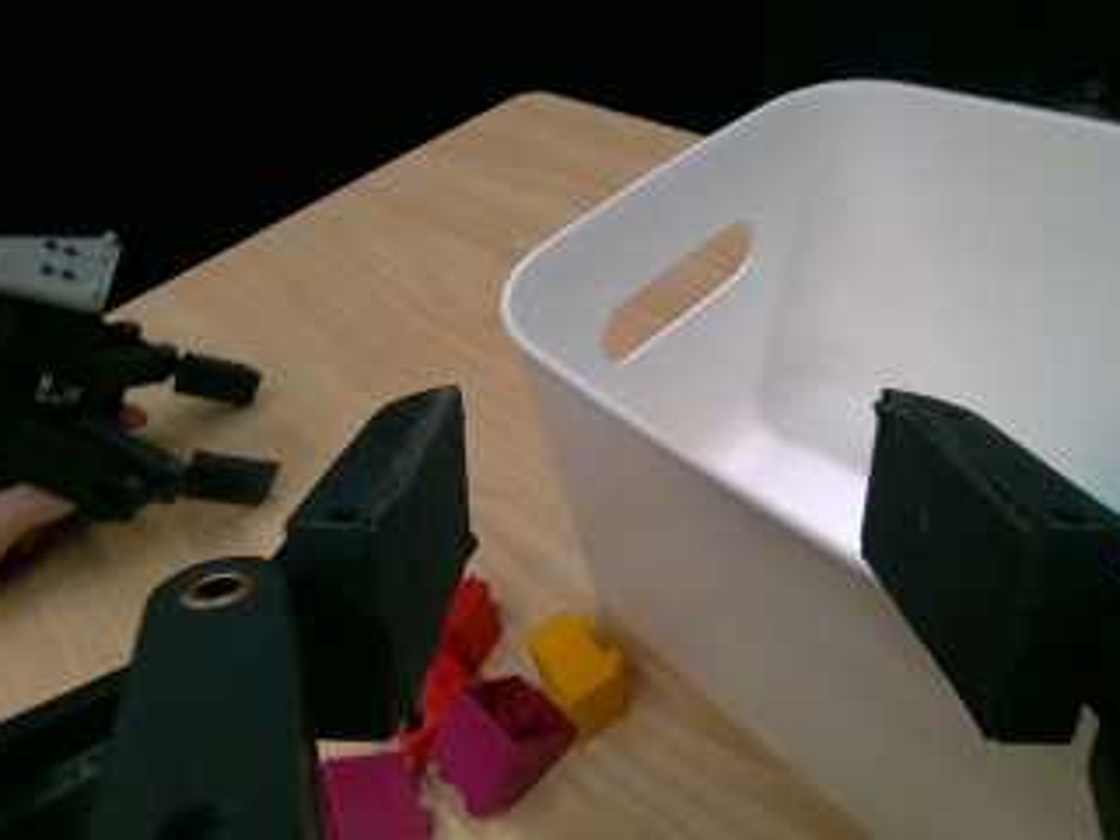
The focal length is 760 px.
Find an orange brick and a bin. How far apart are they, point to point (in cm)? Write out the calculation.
Orange brick: pixel (579, 670), depth ~ 25.5 cm
Bin: pixel (985, 225), depth ~ 27.3 cm
Difference in the image plane ~ 21.2 cm
Depth difference = 27.3 - 25.5 = 1.8 cm
Total distance = sqrt(difference in the image plane**2 + depth difference**2) = sqrt(21.2**2 + 1.8**2) = 21.3 cm
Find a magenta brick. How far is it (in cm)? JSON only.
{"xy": [502, 740], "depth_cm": 24.2}
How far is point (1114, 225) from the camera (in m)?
0.24
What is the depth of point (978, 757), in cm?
14.9
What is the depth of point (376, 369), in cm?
43.4
